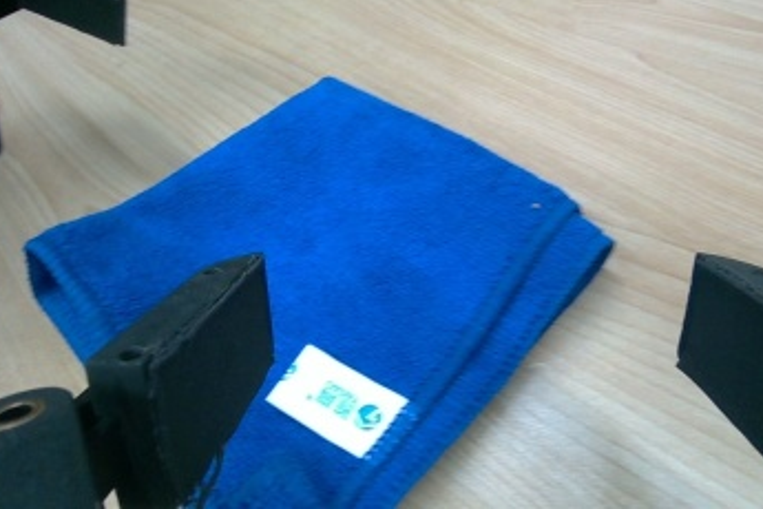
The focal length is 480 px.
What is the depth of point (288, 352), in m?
0.153
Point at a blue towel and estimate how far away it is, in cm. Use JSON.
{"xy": [434, 253], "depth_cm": 16.5}
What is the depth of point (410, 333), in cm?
15.2
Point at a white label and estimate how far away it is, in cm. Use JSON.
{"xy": [326, 395], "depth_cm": 14.2}
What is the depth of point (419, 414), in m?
0.137
